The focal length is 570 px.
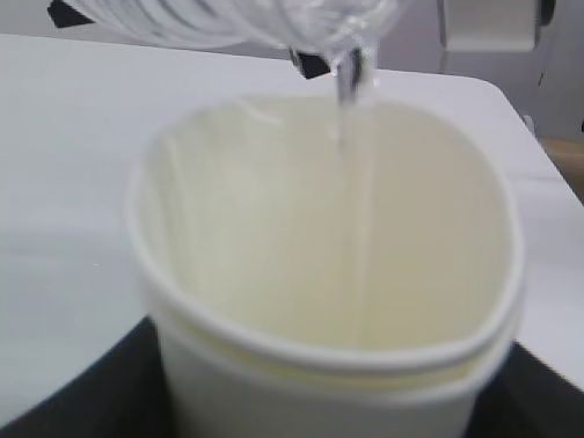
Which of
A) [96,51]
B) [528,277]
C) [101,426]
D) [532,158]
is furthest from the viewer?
[96,51]

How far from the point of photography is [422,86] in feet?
1.664

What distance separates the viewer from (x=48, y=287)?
10.43 inches

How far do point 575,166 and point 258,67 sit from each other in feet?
4.887

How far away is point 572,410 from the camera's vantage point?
0.077 metres

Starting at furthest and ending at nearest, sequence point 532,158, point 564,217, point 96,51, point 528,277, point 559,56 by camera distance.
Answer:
point 559,56
point 96,51
point 532,158
point 564,217
point 528,277

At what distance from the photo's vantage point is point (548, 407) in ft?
0.256

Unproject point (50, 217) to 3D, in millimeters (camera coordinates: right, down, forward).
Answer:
(-128, -1, 307)

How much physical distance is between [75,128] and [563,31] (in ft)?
5.223

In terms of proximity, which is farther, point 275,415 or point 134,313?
point 134,313

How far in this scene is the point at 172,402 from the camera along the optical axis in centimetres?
10.2

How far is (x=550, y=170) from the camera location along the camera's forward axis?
1.303 ft

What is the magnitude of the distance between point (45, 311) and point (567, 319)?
24.0 centimetres

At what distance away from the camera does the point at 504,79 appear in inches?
66.61

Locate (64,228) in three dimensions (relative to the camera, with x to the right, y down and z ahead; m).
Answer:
(-0.118, 0.005, 0.300)

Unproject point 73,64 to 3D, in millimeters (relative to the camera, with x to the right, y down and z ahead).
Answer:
(-179, -127, 470)

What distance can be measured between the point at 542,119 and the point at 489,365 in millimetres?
1866

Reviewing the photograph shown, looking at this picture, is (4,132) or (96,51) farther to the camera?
(96,51)

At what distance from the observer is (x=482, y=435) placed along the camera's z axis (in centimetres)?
9.3

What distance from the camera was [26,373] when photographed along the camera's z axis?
8.94 inches

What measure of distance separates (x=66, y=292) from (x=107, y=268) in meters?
0.022

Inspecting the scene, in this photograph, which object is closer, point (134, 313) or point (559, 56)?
point (134, 313)

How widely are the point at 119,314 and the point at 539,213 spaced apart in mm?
252
